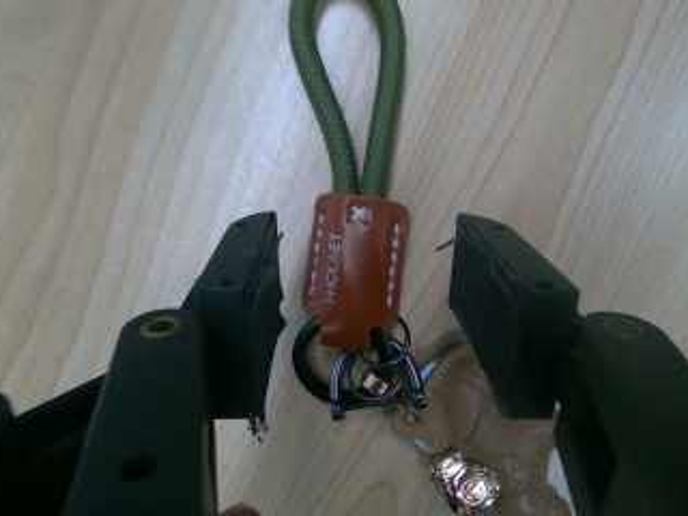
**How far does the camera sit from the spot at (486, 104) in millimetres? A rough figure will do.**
132

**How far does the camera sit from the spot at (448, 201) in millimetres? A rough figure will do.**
133

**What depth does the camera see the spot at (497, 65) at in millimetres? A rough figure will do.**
131

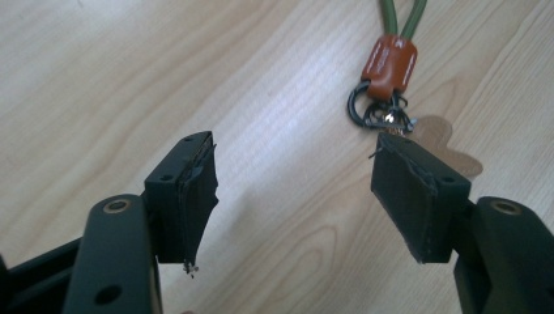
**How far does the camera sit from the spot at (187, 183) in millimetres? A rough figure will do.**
79

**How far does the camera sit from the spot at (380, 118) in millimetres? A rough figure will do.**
158

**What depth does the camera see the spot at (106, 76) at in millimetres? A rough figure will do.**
169

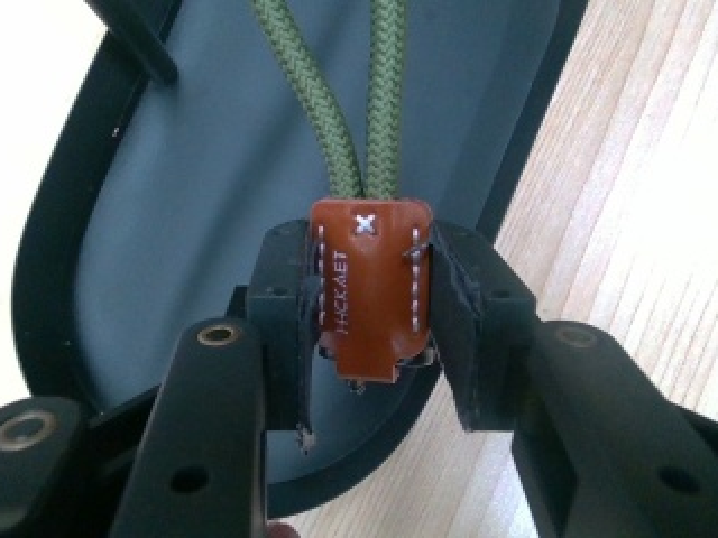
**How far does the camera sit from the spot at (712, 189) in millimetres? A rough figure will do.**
205

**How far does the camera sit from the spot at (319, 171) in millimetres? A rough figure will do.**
201

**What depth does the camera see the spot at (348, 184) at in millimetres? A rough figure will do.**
105

